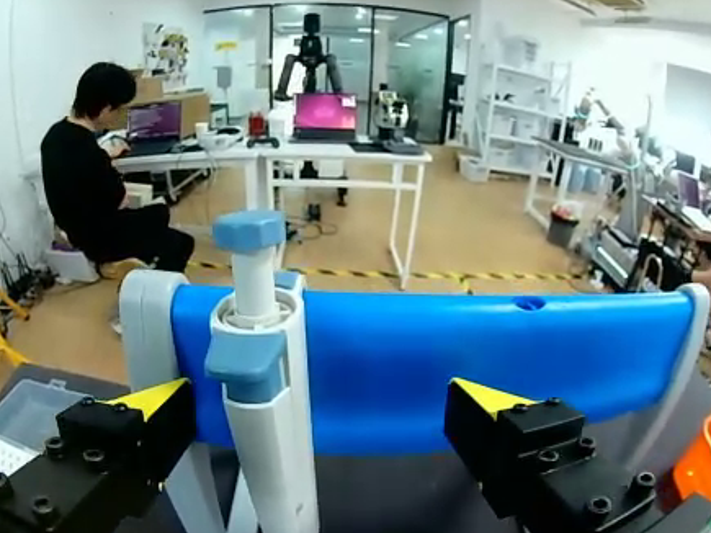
(1) Point (162, 497) or point (293, 532): which one is farther away from the camera?
1: point (293, 532) 2: point (162, 497)
Solution: 2
(2) Less than 2 m from the camera: is that where point (353, 175) is?
1: No 2: Yes
Solution: 1
(3) Which is more close to camera, point (448, 49) or point (156, 169)?
1: point (156, 169) 2: point (448, 49)
Solution: 1
(4) Say whether point (505, 308) is located less than 0.08 m from the camera that shot this.
1: No 2: Yes
Solution: 1
(5) What's the depth of point (169, 331) in this frame?
1: 0.05 m 2: 0.10 m 3: 0.20 m 4: 0.39 m
Solution: 2
(6) What's the spatial distance between point (505, 308) and point (293, 532)?
1: 0.12 m 2: 0.24 m
Solution: 1
(7) Between point (353, 175) and point (156, 169), what's the distance?
1: 4.61 m 2: 17.58 m 3: 2.36 m 4: 9.00 m
Solution: 3
